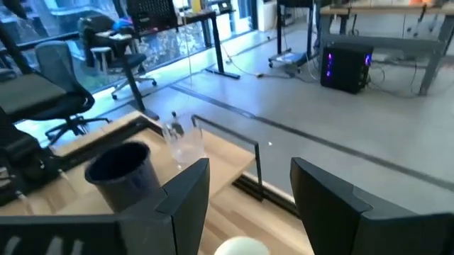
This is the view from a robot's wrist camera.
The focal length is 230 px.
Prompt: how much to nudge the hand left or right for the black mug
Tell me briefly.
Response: Estimate: 0.201 meters left.

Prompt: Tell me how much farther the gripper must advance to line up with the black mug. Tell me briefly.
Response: Roughly 0.257 meters.

